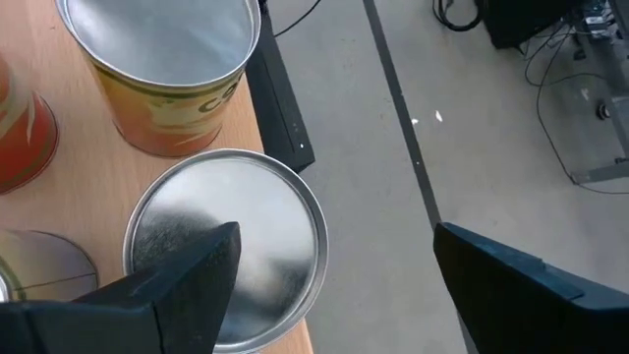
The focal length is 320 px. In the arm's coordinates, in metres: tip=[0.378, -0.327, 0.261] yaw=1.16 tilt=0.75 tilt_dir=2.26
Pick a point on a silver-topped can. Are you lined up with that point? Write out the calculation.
Silver-topped can: pixel (269, 236)
Going straight down, the gripper lands at: (317, 240)
Offset right in the picture ≈ -0.020 m
Offset up in the picture ≈ 0.001 m
Picture right, in the arm's axes = (cos(yaw), sin(yaw)) = (cos(1.16), sin(1.16)) = (0.399, 0.917)
Picture up, in the arm's axes = (-sin(yaw), cos(yaw)) = (-0.917, 0.399)
Move = offset right * picture right + offset up * picture up = -0.020 * (0.399, 0.917) + 0.001 * (-0.917, 0.399) = (-0.009, -0.018) m
Goal = tip + move = (0.378, -0.327) + (-0.009, -0.018) = (0.369, -0.345) m
Length of the move = sqrt((-0.009)^2 + (-0.018)^2) = 0.02012 m
Lined up (within 0.02 m)? 0.02012 >= 0.02, so no
